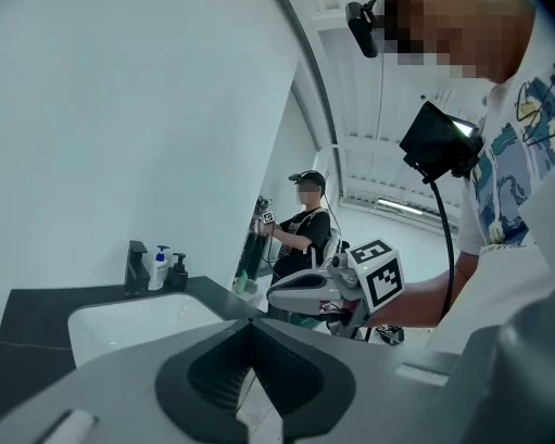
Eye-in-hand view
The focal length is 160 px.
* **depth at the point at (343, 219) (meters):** 4.54
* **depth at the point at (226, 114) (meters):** 0.67
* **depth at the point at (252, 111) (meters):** 0.81
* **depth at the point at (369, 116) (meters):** 1.93
